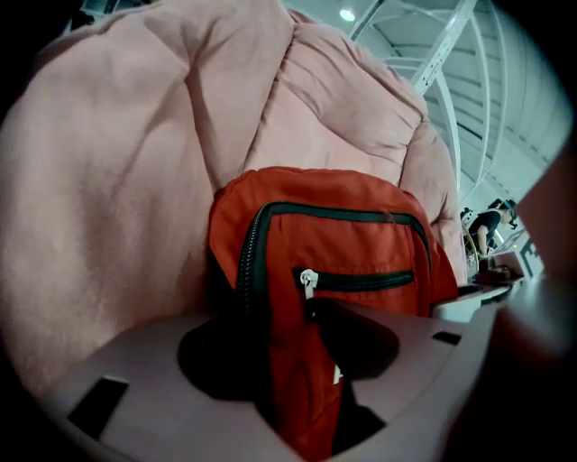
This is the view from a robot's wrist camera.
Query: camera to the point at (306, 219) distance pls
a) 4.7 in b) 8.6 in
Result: a) 4.7 in
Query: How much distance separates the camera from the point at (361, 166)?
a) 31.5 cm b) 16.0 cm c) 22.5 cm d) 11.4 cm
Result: c) 22.5 cm
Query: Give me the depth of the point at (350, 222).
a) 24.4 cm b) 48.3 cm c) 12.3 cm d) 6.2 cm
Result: c) 12.3 cm
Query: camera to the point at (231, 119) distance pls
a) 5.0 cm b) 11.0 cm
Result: b) 11.0 cm
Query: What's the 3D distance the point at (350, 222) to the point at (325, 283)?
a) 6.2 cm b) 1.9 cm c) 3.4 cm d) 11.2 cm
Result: a) 6.2 cm
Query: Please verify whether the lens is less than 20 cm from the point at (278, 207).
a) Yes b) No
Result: a) Yes
